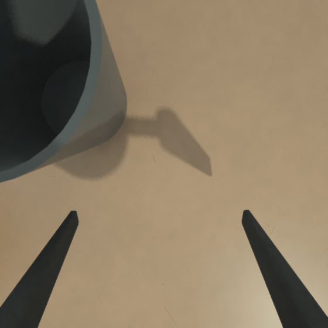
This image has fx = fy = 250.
> If you measured straight from the cup near <55, 83> to the spot at <16, 78> with a ruler, what would you get?
[A] 1.2 centimeters [B] 2.4 centimeters
[B]
> Would you say the spot at <16, 78> or the cup near <55, 83> is farther from the camera?
[A] the spot at <16, 78> [B] the cup near <55, 83>
[B]
> Compute the depth of the spot at <106, 6> in camera coordinates.
[A] 51.2 centimeters [B] 15.4 centimeters [C] 28.1 centimeters [D] 93.4 centimeters
[B]
> Quick check: how far is the spot at <165, 137> from the spot at <176, 176>?
2.5 centimeters
> Find out if the spot at <176, 176> is farther than 7 centimeters from the camera
[A] No [B] Yes
[B]
> The spot at <165, 137> closer than 6.2 centimeters to the lens?
[A] No [B] Yes
[A]
> How far away does the spot at <260, 169> sit from the point where this was shot?
[A] 54.0 centimeters [B] 15.3 centimeters [C] 28.8 centimeters
[B]
